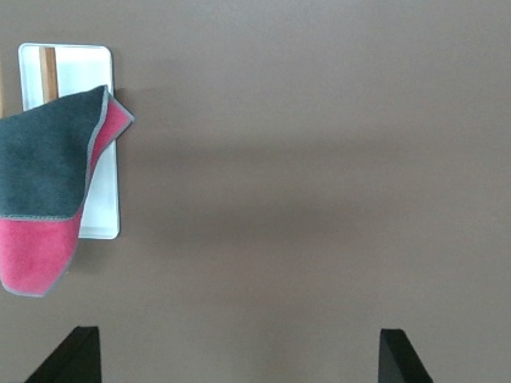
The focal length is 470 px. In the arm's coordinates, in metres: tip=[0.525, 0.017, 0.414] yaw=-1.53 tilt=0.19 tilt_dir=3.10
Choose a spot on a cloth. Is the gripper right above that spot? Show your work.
Cloth: pixel (42, 153)
Spot straight below the gripper: (268, 114)
Gap right in the picture ≈ -0.217 m
Gap up in the picture ≈ -0.010 m
Picture right, in the arm's axes = (cos(yaw), sin(yaw)) = (cos(-1.53), sin(-1.53)) = (0.041, -0.999)
Picture up, in the arm's axes = (-sin(yaw), cos(yaw)) = (0.999, 0.041)
Move = gap right × picture right + gap up × picture up = -0.217 × (0.041, -0.999) + (-0.010) × (0.999, 0.041) = (-0.019, 0.216) m
New position = tip + move = (0.525, 0.017) + (-0.019, 0.216) = (0.506, 0.233) m
Length of the move = √((-0.019)² + 0.216²) = 0.217 m
Lined up (within 0.02 m)? 0.217 ≥ 0.02, so no
